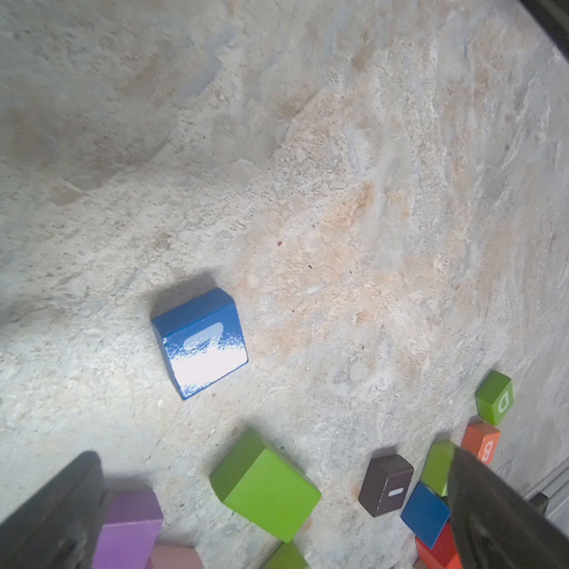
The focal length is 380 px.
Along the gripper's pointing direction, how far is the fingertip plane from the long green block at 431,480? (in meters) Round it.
Approx. 0.12 m.
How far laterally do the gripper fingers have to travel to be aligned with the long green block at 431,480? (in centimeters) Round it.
Right by 11 cm.
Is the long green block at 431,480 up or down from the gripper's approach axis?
Down.
